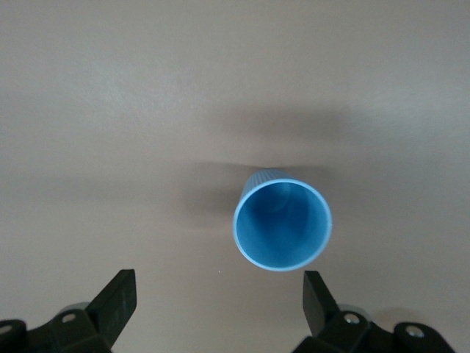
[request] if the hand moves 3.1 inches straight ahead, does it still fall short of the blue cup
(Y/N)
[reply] Y
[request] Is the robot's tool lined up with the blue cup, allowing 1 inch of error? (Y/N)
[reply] N
